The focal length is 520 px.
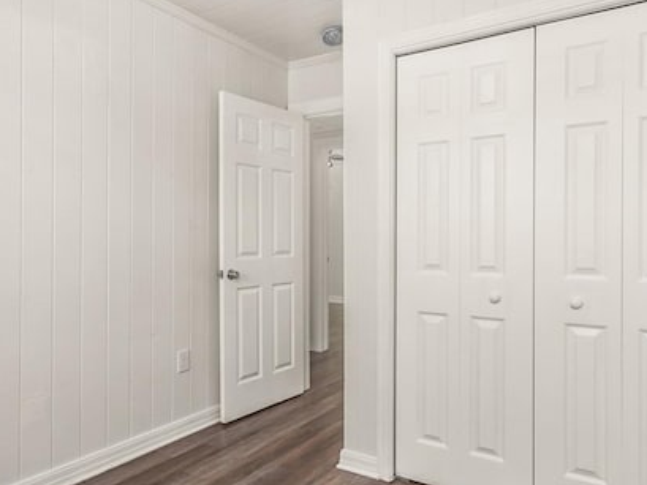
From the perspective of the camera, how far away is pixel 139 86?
273 cm

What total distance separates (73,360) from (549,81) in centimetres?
247

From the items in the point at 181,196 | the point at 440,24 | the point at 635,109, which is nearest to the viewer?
the point at 635,109

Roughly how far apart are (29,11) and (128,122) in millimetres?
656

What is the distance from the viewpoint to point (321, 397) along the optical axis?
12.2ft

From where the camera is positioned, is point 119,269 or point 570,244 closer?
point 570,244

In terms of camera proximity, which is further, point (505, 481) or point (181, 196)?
point (181, 196)

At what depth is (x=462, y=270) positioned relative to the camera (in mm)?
2323

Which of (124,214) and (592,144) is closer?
(592,144)

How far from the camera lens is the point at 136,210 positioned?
274 centimetres

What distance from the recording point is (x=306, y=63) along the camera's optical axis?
381 centimetres

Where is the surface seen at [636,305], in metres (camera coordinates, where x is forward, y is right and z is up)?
(1.97, 1.18, -0.24)

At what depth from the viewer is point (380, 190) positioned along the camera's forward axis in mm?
2472

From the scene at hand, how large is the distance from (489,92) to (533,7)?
367 millimetres

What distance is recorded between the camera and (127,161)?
268 cm

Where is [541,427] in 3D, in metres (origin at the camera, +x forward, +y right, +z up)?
(2.17, 0.90, -0.76)

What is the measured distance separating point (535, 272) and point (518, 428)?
67 cm

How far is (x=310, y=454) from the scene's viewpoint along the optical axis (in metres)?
2.78

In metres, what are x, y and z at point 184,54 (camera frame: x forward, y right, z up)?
(3.00, -0.82, 1.11)

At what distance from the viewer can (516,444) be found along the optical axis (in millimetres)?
2222

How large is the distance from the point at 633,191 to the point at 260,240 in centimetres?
211

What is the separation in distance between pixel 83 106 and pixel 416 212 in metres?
1.69

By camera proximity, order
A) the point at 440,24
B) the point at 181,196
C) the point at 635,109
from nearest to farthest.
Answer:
1. the point at 635,109
2. the point at 440,24
3. the point at 181,196
